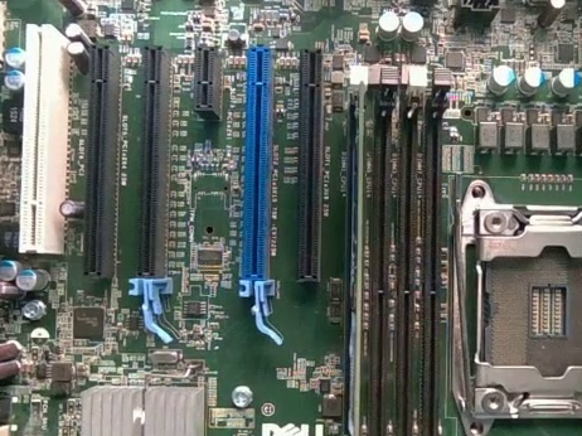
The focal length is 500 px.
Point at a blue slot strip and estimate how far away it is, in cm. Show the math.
Position in the image: (258, 170)
Opposite edges: (251, 48), (261, 332)
Apparent size = sqrt((261 - 251)^2 + (332 - 48)^2) = 284 px
True size: about 10.8 cm
Distance = focal length * true size / apparent size = 500 * 10.8 / 284 = 19.0 cm
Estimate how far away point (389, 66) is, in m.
0.20
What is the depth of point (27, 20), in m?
0.20
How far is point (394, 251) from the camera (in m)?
0.20
